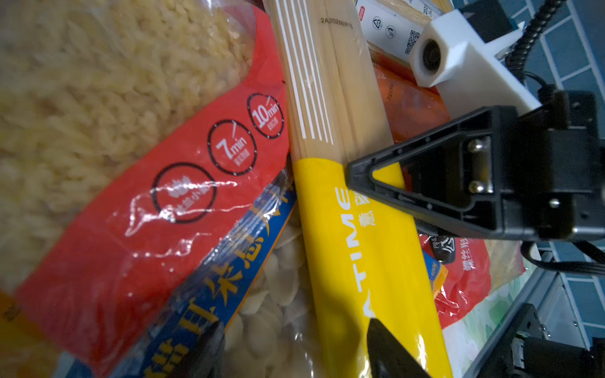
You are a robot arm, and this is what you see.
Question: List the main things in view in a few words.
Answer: Packs of dried food, black grippers, white camera-like device, cable

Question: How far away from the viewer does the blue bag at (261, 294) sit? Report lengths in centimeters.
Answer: 11.0

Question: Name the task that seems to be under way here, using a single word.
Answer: Grasping

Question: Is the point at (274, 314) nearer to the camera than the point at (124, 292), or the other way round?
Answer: point at (124, 292)

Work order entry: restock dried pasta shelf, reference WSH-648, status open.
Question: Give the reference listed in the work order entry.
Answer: The reference is WSH-648.

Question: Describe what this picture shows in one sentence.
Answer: Black robotic grippers are close to several colourful packs of dried food, including a long pack with a yellow band and a red bag with a clear window.

